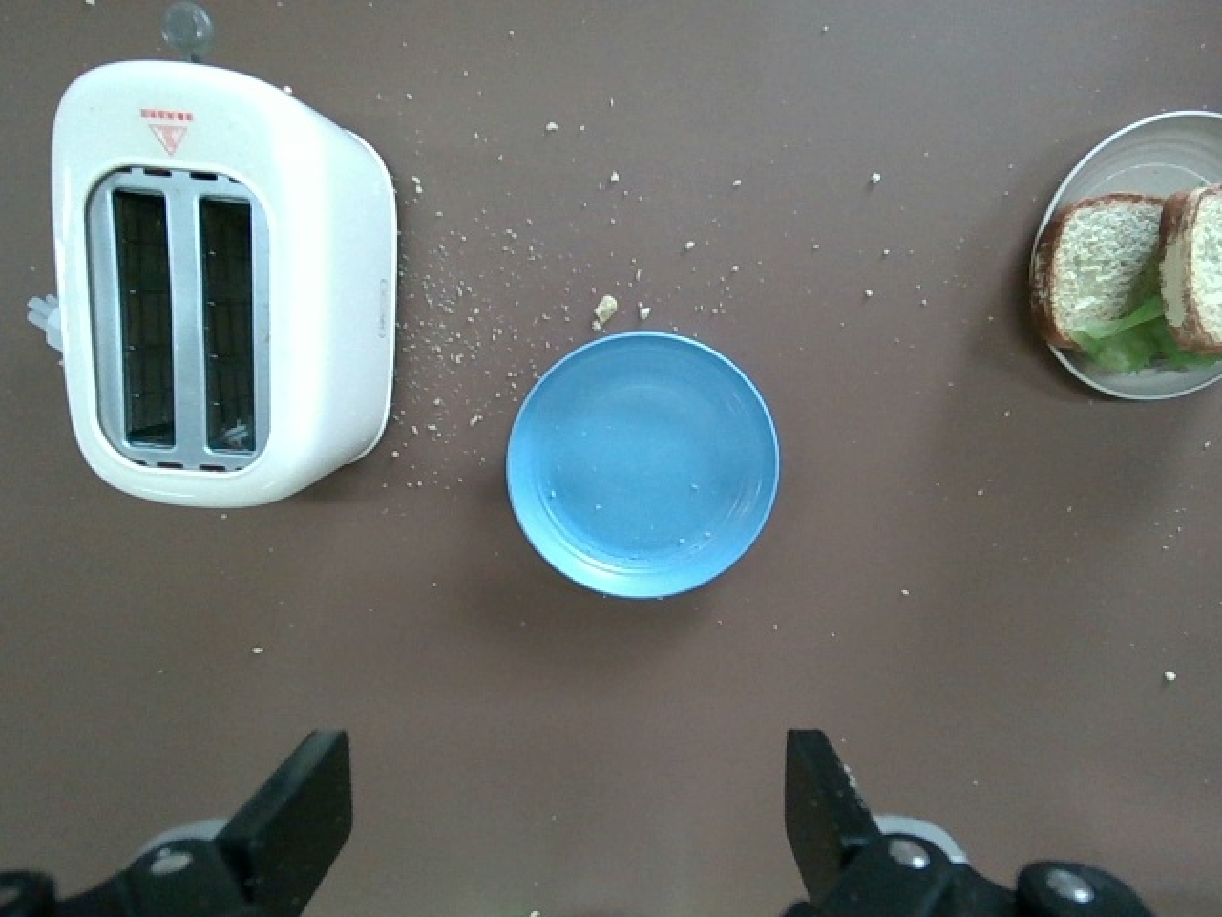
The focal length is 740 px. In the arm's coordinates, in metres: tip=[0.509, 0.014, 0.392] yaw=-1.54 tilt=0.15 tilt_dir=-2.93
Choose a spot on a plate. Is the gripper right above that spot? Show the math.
Plate: pixel (642, 467)
Where the gripper would land: (588, 424)
Error right in the picture ≈ 0.040 m
Error up in the picture ≈ -0.033 m
Picture right, in the arm's axes = (cos(yaw), sin(yaw)) = (cos(-1.54), sin(-1.54)) = (0.031, -1.000)
Picture up, in the arm's axes = (-sin(yaw), cos(yaw)) = (1.000, 0.031)
Move = error right · picture right + error up · picture up = 0.040 · (0.031, -1.000) + (-0.033) · (1.000, 0.031) = (-0.032, -0.041) m
New position = tip + move = (0.509, 0.014) + (-0.032, -0.041) = (0.477, -0.027) m
Length of the move = √((-0.032)² + (-0.041)²) = 0.052 m
Lined up (within 0.02 m)? 0.052 ≥ 0.02, so no
